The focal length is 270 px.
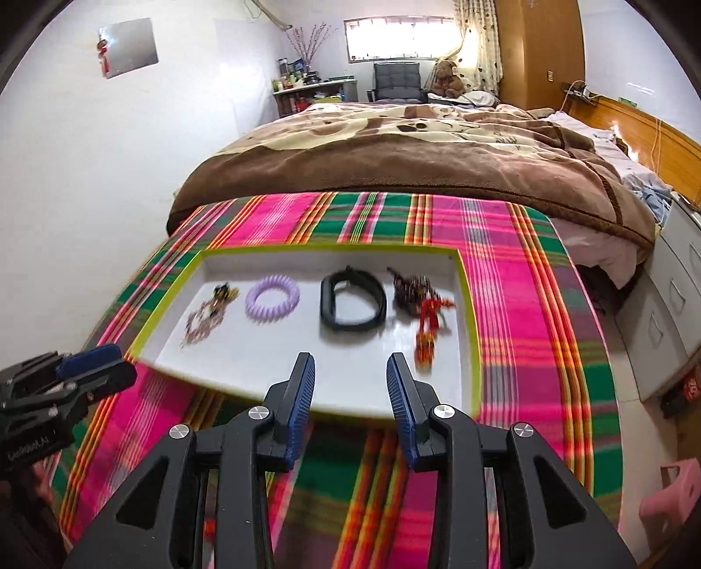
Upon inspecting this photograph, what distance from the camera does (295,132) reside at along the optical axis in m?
0.848

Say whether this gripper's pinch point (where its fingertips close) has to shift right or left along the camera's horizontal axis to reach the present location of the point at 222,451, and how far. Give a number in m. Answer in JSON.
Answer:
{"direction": "left", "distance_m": 0.036}

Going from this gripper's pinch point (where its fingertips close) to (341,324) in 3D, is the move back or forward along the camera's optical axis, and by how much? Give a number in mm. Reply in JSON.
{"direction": "forward", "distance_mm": 74}

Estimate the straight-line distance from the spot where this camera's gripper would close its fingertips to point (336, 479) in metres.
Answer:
0.079

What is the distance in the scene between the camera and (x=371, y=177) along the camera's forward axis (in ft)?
2.095

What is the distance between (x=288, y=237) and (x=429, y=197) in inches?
8.03

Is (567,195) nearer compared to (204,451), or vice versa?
(204,451)

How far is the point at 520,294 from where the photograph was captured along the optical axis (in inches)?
8.54

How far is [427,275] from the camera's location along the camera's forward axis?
24.1 centimetres

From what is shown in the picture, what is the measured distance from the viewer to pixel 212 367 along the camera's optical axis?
20.3cm

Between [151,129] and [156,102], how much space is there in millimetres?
189

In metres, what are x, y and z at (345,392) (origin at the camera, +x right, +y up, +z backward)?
(-0.002, -0.068, -0.178)

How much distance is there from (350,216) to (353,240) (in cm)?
5.6

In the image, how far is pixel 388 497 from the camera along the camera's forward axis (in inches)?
4.93

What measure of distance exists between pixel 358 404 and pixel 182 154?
1842 mm

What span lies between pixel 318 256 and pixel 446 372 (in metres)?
0.156

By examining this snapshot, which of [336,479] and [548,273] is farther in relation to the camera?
[548,273]

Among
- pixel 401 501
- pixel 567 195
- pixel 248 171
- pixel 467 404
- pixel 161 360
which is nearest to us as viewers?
pixel 401 501

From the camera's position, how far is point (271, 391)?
0.092m

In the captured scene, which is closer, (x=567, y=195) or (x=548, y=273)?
(x=548, y=273)

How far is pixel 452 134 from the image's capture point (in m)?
0.784

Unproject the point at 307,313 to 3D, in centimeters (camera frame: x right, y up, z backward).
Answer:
(-3.5, -1.7, -23.2)

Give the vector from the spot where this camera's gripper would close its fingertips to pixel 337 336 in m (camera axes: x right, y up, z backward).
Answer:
(-0.010, 0.003, -0.082)

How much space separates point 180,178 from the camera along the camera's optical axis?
4.462 ft

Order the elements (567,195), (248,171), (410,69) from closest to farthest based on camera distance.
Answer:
(567,195) → (248,171) → (410,69)

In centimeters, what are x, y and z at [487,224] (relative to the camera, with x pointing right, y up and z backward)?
(17.4, 8.7, -29.8)

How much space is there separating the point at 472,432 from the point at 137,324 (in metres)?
0.344
